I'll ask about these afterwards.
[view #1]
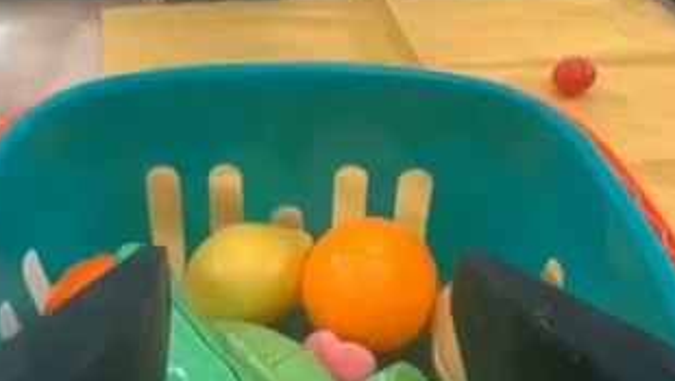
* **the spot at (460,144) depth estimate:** 28.6 cm
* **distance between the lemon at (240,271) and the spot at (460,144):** 9.9 cm
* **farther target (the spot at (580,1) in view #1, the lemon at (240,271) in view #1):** the spot at (580,1) in view #1
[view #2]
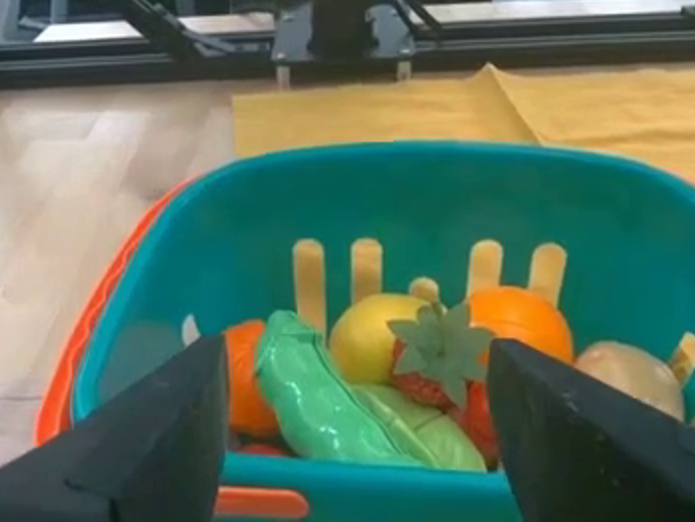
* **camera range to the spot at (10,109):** 54.3 cm
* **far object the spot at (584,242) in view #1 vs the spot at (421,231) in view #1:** the spot at (421,231) in view #1
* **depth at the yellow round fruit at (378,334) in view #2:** 26.8 cm
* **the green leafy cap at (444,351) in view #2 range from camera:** 24.6 cm
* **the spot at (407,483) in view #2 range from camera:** 14.4 cm
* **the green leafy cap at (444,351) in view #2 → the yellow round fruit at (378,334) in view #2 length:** 3.3 cm
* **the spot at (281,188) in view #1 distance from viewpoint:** 29.4 cm
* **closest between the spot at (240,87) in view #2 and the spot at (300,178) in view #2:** the spot at (300,178) in view #2
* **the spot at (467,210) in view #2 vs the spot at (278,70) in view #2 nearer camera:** the spot at (467,210) in view #2
